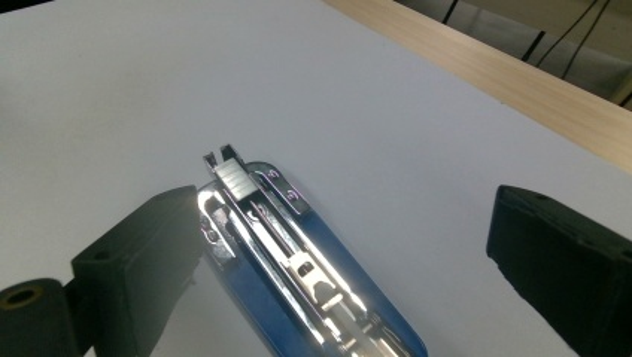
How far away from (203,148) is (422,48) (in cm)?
23.9

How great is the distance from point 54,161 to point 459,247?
250 millimetres

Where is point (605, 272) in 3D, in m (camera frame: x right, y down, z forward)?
(0.056, 0.018, 0.062)

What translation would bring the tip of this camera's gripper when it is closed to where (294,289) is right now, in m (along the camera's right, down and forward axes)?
(-0.017, 0.038, 0.017)

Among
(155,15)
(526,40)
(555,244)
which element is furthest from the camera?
(526,40)

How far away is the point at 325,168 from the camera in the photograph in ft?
0.660

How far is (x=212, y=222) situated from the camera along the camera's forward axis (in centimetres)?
15.9

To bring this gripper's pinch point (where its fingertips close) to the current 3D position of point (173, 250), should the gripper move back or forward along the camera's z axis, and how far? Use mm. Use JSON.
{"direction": "back", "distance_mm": 38}

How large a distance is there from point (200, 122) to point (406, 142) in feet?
0.465

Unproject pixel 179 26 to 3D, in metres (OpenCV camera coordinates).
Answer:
(-0.130, -0.146, 0.308)

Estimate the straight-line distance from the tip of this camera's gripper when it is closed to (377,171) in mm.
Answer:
92

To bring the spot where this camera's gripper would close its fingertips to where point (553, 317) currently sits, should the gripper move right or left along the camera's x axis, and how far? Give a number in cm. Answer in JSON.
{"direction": "right", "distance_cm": 4.6}

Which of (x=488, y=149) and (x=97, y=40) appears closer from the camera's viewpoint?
(x=488, y=149)

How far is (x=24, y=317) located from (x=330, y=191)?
153 mm

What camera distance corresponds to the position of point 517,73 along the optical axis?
0.977 ft

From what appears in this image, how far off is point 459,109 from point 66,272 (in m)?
0.260

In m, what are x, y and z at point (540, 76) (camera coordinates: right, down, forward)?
(0.207, -0.094, 0.296)

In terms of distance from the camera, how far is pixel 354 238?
6.79 inches

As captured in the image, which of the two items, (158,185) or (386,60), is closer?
(158,185)

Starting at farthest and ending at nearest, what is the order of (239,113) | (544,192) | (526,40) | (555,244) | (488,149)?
(526,40) > (239,113) > (488,149) > (544,192) > (555,244)

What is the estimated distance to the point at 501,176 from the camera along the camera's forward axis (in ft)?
0.646

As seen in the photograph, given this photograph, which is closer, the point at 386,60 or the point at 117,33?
the point at 386,60

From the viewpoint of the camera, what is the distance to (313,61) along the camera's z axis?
270 millimetres

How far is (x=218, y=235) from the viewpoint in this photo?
0.508 ft

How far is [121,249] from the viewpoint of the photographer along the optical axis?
6.1cm

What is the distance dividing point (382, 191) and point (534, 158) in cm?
10.4

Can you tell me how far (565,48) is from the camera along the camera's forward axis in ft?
4.028
